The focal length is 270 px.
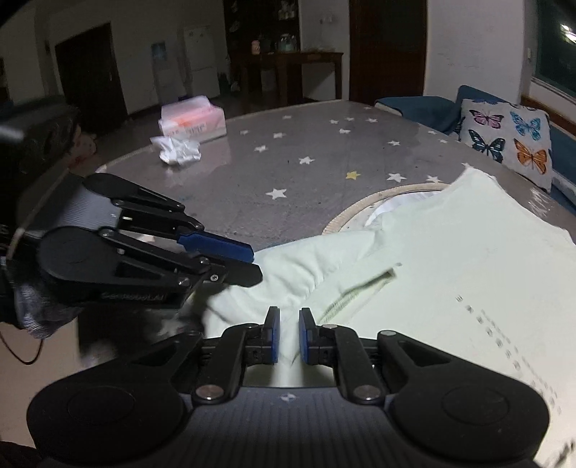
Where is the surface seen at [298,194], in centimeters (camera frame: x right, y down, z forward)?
(1.3, -6.3, 30.9)

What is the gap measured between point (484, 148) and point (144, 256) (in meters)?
1.546

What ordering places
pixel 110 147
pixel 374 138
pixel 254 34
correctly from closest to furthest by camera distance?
1. pixel 374 138
2. pixel 110 147
3. pixel 254 34

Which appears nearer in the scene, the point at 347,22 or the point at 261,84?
the point at 347,22

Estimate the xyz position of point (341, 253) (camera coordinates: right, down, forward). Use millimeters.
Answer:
(37, 3, 186)

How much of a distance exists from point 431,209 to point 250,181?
0.228 meters

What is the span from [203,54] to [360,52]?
120.06 inches

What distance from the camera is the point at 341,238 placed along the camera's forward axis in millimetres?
190

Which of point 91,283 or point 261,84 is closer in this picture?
point 91,283

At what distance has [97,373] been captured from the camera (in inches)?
2.05

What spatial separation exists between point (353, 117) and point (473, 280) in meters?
0.473

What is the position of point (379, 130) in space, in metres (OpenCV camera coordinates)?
(0.185, -0.237, 0.478)

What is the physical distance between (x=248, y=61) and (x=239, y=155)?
2.585 metres

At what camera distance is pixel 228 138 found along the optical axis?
0.474 metres

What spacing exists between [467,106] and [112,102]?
5.084 metres

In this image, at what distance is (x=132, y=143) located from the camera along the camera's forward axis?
2815 millimetres

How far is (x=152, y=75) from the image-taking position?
3581mm

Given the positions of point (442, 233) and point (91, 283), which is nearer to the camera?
point (91, 283)

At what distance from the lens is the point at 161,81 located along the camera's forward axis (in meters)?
3.701

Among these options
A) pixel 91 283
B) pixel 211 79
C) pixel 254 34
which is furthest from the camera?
pixel 211 79

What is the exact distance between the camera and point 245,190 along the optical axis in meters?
0.322

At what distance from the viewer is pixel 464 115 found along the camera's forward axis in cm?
119.6

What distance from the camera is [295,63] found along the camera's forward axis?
6.751ft
